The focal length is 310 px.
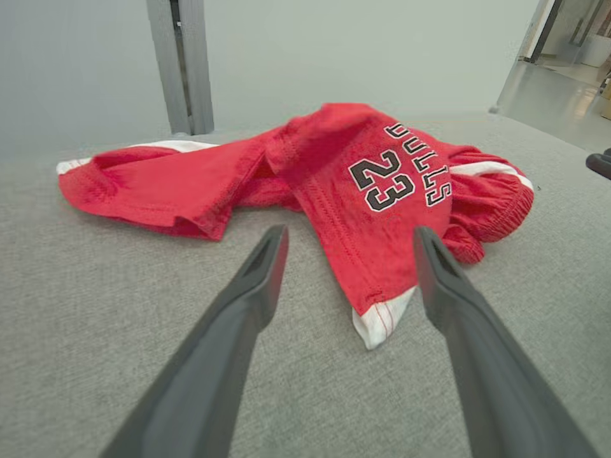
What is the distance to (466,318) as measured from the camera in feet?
0.23

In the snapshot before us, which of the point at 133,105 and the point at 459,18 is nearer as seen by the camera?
the point at 133,105

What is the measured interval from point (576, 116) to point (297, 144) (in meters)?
2.43

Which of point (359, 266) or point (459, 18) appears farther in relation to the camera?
point (459, 18)

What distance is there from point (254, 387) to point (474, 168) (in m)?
0.19

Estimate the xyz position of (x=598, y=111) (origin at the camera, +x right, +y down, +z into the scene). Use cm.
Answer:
(204.4, -82.3, 187.9)

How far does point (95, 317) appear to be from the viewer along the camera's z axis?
0.539ft

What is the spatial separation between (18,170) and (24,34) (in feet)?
1.00

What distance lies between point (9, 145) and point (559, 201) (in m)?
0.76

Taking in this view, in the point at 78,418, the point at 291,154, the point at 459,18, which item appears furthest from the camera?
the point at 459,18

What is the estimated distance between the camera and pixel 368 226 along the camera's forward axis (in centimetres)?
18.6

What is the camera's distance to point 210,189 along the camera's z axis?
20.2 centimetres

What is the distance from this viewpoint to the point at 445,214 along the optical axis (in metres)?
0.19

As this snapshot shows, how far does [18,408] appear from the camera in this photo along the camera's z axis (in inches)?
5.16

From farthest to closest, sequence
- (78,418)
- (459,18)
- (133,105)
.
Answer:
(459,18), (133,105), (78,418)

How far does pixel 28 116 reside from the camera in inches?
19.13

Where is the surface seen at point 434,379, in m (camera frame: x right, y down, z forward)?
(0.065, 0.076, 0.151)

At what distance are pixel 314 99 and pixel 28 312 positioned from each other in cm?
61.2

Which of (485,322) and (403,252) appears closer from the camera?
(485,322)

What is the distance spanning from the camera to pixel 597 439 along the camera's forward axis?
134 mm

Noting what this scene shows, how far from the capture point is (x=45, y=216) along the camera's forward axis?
0.718ft

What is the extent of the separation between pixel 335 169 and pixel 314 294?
7.9 cm

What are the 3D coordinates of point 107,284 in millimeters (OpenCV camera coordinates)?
(-106, 30, 179)
